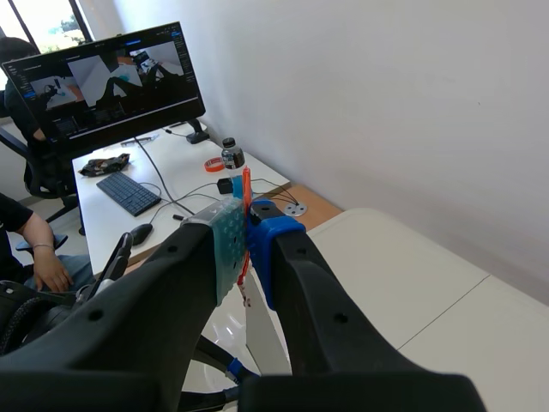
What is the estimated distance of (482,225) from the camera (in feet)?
2.131

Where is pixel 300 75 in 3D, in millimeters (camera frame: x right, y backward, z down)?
(60, -952, -365)

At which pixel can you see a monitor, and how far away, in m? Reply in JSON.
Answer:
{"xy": [104, 81], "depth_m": 1.256}

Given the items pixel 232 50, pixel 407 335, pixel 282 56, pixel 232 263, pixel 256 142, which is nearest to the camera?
pixel 232 263

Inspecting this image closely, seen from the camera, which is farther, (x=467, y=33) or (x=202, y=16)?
(x=202, y=16)

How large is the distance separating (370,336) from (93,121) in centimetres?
148.0

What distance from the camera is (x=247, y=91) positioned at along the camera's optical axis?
49.70 inches

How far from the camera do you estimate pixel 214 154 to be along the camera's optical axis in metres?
1.533

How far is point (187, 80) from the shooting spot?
1.387 metres

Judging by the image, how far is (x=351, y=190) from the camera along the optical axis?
0.974m

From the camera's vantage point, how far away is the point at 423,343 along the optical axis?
43.9 centimetres

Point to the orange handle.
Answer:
[246, 187]

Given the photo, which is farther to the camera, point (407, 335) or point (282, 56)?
point (282, 56)

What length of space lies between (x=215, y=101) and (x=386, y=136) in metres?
1.014

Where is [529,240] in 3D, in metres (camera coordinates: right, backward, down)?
(0.437, -0.578, 0.064)

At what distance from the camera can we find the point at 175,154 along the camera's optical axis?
1594 millimetres

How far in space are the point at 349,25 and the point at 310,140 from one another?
0.375 meters

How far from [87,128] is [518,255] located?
4.678 ft

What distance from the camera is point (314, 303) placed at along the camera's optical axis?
0.234 feet
